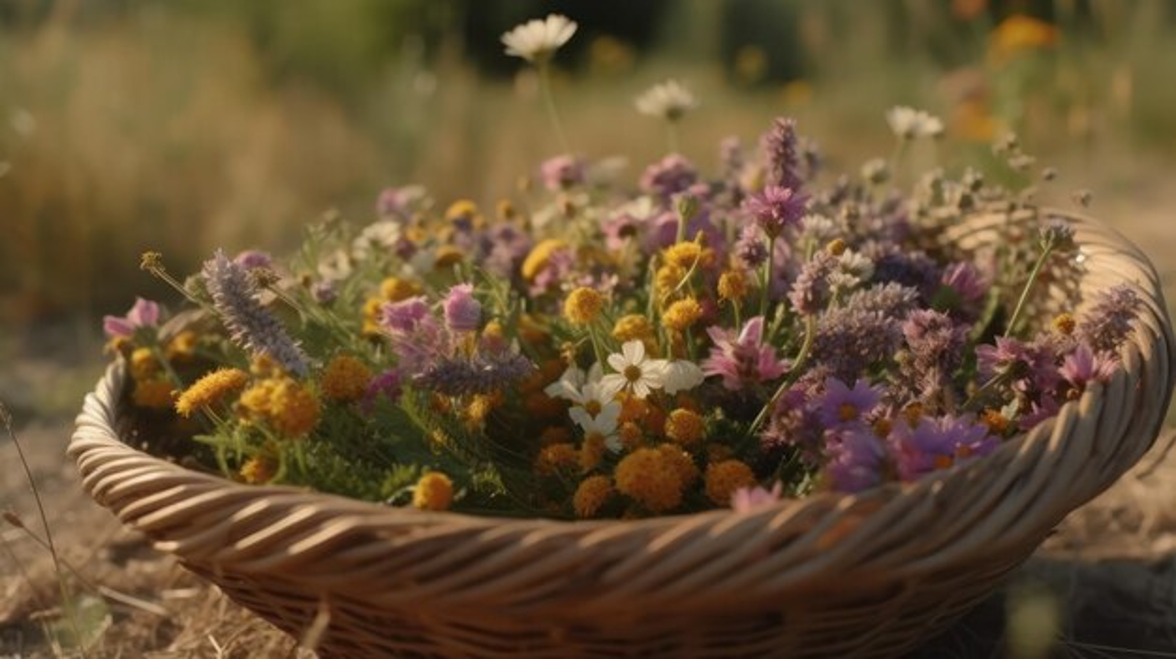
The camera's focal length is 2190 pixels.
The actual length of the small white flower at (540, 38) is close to 33 millimetres.
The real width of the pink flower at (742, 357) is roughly 28 millimetres.
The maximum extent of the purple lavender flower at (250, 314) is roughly 55 millimetres.
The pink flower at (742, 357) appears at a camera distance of 816 millimetres.
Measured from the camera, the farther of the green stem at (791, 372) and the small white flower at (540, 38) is the small white flower.
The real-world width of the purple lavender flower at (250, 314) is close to 15 millimetres.
